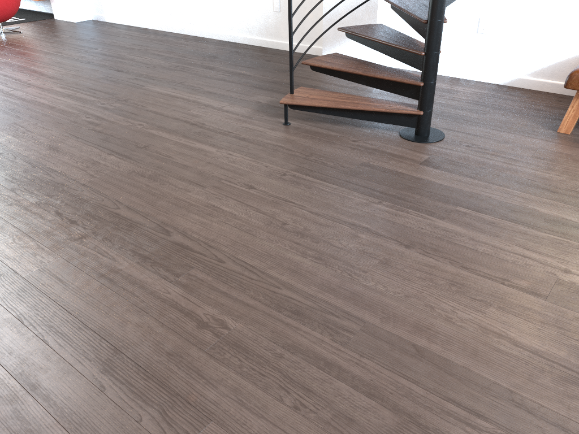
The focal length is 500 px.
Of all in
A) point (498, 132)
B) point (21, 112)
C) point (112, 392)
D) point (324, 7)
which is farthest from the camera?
point (324, 7)

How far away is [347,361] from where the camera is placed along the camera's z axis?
1699 millimetres

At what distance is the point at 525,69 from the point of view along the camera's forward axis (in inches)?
166

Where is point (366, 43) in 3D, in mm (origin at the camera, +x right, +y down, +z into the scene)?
(564, -1271, 3665)

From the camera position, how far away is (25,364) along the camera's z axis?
1727mm

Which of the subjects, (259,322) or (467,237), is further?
(467,237)

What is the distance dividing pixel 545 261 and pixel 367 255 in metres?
0.76

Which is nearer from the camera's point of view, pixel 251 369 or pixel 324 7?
pixel 251 369

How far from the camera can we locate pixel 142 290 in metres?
2.06

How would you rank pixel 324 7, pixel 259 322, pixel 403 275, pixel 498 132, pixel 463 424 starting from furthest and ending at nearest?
1. pixel 324 7
2. pixel 498 132
3. pixel 403 275
4. pixel 259 322
5. pixel 463 424

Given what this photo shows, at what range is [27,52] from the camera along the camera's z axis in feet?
19.4

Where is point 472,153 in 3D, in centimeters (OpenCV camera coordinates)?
(115, -39, 313)

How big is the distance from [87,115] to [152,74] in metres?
1.20

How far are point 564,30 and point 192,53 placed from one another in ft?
12.2

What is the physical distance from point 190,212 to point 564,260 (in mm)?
1762

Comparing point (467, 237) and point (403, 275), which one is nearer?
point (403, 275)

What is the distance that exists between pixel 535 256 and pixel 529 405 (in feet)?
2.76

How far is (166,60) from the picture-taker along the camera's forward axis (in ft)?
17.7

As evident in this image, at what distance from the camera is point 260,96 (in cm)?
424

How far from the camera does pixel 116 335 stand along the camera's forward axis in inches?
72.3

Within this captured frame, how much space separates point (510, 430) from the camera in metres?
1.46

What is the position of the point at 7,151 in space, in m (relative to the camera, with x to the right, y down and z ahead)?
(-1.88, -0.44, 3.35)

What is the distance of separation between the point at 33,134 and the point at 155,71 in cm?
173
